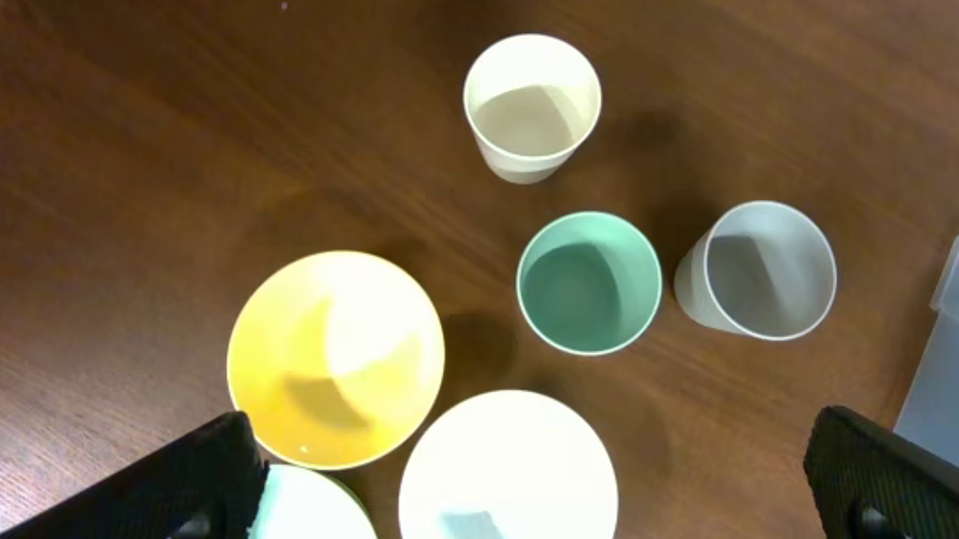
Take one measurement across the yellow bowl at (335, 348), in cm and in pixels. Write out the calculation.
Actual size ≈ 12.2 cm
Edges: (277, 272), (396, 446)
Apparent size = √((396 − 277)² + (446 − 272)²) = 211 px
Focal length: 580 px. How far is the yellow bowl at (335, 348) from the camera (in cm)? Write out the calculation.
Depth = focal length × actual size / apparent size = 580 × 12.2 / 211 = 33.5 cm
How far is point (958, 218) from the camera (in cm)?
42.5
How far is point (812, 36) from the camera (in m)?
0.45
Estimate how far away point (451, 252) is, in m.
0.39
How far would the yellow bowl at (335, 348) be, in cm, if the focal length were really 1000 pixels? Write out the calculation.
Depth = focal length × actual size / apparent size = 1000 × 12.2 / 211 = 57.8 cm
